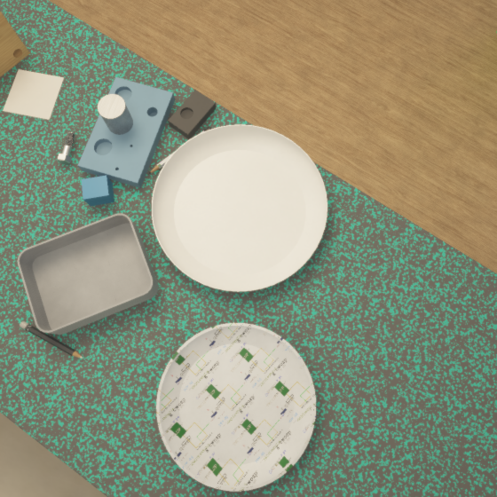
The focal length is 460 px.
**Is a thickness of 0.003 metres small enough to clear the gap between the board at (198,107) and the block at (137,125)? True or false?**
true

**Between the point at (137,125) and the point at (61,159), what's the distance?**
around 0.123 metres

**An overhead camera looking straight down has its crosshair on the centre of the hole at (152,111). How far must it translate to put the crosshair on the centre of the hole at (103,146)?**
around 0.092 metres

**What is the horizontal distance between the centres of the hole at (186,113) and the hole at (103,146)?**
around 0.137 metres

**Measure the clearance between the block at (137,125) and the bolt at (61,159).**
around 0.017 metres

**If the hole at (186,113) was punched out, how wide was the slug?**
around 0.020 metres

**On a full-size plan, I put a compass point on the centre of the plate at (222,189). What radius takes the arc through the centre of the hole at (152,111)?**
around 0.204 metres

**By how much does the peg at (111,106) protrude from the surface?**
around 0.047 metres

